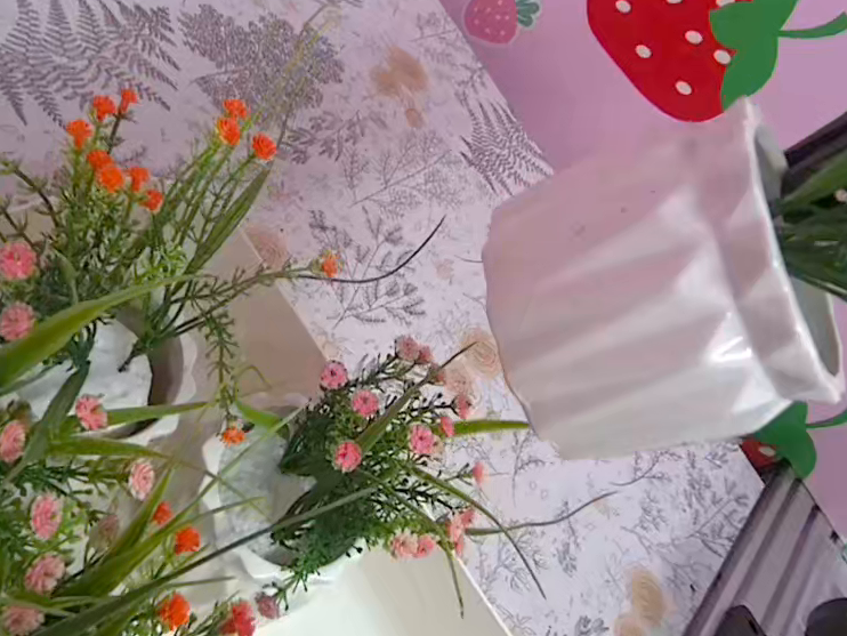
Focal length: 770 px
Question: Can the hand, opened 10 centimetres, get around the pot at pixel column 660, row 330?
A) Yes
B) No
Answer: A)

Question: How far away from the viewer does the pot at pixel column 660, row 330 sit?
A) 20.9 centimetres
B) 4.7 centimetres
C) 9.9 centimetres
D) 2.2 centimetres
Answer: A)

